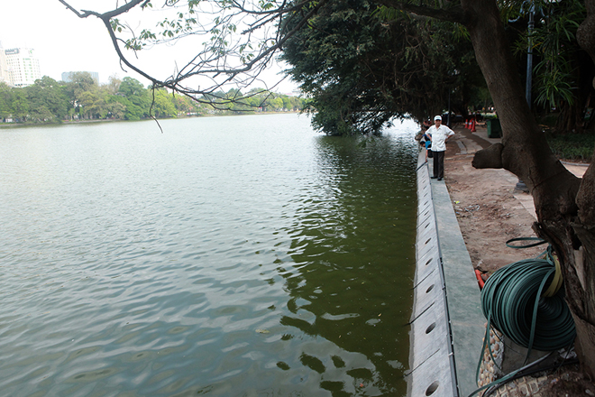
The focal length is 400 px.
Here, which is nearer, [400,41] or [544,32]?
[544,32]

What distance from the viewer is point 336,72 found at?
19453 millimetres

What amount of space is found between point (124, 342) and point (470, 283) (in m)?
4.76

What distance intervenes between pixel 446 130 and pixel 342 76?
9184 millimetres

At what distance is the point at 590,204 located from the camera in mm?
2359

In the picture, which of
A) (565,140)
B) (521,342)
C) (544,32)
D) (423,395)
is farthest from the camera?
(565,140)

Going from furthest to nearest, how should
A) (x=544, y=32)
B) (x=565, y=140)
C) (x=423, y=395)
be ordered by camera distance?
(x=565, y=140)
(x=544, y=32)
(x=423, y=395)

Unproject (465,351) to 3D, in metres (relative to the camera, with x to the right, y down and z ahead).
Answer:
(1.58, 1.43, 3.72)

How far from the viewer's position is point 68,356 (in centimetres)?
541

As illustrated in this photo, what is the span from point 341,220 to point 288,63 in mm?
13674

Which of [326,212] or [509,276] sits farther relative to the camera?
[326,212]

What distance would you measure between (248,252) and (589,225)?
7.00m

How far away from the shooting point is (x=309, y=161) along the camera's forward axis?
21641 millimetres

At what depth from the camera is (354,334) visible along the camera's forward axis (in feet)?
17.8

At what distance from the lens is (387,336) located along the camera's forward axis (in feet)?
17.4

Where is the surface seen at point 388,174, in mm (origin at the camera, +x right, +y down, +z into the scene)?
(3812, -1005, 16672)

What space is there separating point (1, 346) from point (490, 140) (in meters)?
23.3

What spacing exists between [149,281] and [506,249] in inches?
251

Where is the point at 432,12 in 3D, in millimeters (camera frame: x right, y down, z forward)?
(1083, -1496, 3184)

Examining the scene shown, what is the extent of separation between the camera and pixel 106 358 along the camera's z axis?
531 cm

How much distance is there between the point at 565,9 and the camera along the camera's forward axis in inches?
247

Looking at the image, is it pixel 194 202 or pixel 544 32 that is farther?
pixel 194 202

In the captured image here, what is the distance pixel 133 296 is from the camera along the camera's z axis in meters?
6.99
